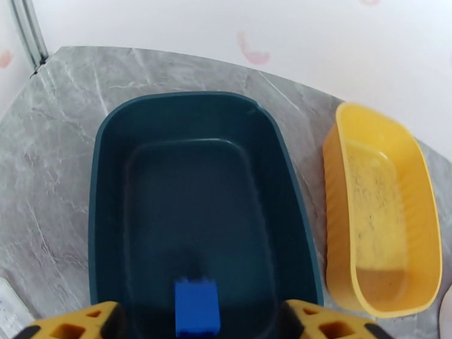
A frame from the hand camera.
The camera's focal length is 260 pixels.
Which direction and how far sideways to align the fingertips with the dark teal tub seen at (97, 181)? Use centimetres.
left 8.4

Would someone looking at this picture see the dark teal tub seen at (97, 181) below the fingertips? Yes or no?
no

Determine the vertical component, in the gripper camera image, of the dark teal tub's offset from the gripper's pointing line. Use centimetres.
up 0.4

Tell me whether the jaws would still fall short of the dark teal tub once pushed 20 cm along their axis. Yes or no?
no

